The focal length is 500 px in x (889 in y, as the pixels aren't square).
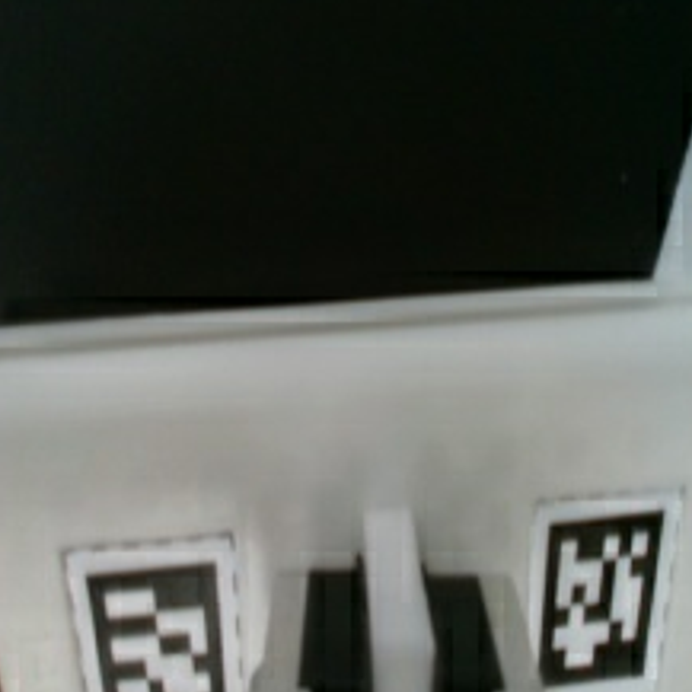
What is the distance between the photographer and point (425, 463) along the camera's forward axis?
0.349ft

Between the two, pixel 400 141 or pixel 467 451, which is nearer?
pixel 400 141

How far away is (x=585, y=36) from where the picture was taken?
83 millimetres

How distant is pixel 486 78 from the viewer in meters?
0.08

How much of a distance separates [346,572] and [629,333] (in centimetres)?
6.5

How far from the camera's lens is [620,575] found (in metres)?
0.11

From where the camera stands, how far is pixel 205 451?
103 millimetres

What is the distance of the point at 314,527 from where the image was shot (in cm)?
10.8

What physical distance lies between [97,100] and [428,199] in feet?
0.18

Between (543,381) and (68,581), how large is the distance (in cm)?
10.2

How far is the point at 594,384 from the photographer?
0.341ft

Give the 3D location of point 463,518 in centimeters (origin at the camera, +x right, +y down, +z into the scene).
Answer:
(2.6, 2.1, 10.9)

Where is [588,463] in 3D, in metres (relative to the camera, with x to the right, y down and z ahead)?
(0.052, 0.014, 0.108)

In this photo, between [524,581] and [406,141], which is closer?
[406,141]

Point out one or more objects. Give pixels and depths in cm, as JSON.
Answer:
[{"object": "narrow white strip", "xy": [384, 553], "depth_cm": 10.3}]

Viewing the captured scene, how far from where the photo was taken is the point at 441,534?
11.0cm
